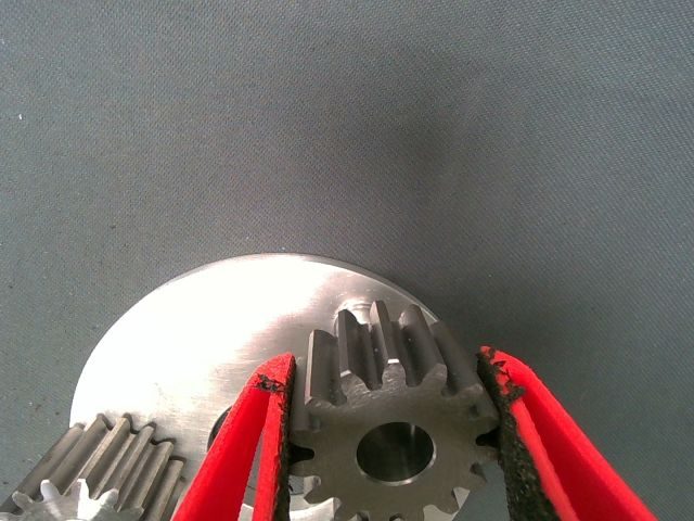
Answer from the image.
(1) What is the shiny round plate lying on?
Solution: It is lying on a dark grey, fabric-like surface.
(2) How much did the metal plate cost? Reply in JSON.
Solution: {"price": null, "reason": "The photo doesn't show what the plate cost."}
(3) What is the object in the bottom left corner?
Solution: It is a metal gear, partly cut off by the edge of the photo.
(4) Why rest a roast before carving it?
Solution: Resting lets the juices settle back through the meat, so less runs out when it is cut.
(5) Identify the one closer to the camera: the small bright silver gear located at <387, 408> or pixel <387, 231>.
Solution: The small bright silver gear located at <387, 408>.
